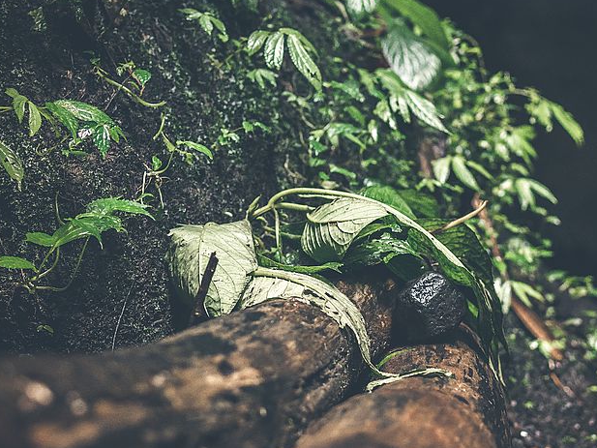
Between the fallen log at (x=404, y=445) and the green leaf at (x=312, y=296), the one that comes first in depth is the fallen log.
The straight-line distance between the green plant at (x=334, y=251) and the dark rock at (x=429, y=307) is 0.08 m.
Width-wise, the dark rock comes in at 0.05 m.
